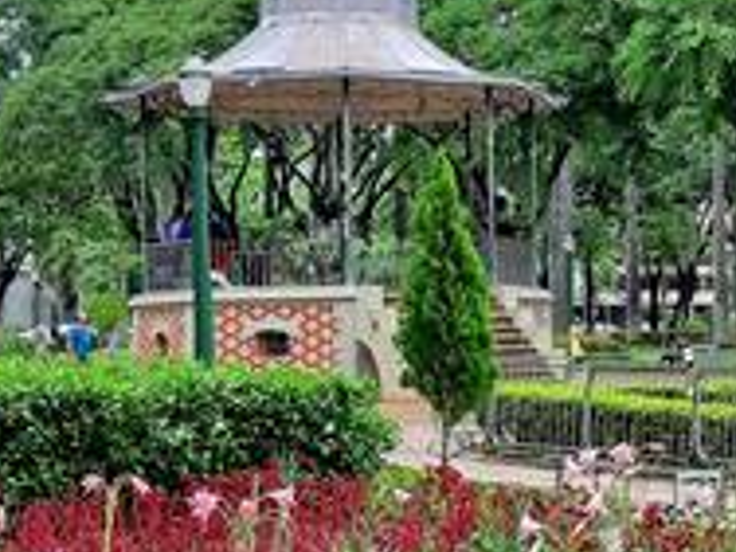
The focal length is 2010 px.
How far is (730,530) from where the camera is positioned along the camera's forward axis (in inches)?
235

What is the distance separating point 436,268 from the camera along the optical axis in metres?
18.3

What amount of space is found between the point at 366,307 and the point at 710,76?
6.18 meters

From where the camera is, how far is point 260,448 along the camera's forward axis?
41.2ft

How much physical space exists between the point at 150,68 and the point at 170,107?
1404cm

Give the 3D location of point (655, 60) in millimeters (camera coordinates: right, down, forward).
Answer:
(3873, -2934, 27187)

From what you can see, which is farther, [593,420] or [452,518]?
[593,420]

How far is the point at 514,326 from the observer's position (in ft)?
99.1

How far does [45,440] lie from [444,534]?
4.67 meters

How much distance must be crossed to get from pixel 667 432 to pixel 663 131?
16.9 meters

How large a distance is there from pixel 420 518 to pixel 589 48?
75.1ft

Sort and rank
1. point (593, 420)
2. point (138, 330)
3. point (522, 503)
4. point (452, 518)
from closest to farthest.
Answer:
point (522, 503) → point (452, 518) → point (593, 420) → point (138, 330)

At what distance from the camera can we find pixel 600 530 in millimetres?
4796

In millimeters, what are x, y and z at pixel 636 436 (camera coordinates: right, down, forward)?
(2515, 1522, 18960)

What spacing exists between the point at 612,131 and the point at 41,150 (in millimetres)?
17032

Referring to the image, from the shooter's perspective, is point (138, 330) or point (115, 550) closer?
point (115, 550)

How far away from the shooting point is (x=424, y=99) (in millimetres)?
29176

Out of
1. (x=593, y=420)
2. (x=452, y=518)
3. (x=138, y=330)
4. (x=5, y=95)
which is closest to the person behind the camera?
(x=452, y=518)

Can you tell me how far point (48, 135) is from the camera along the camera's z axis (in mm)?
44760

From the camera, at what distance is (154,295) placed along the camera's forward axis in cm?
3042

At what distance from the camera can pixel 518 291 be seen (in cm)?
3111

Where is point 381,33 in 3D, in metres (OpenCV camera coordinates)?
(0.22, -3.46, 29.20)

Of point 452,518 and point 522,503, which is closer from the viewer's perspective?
point 522,503
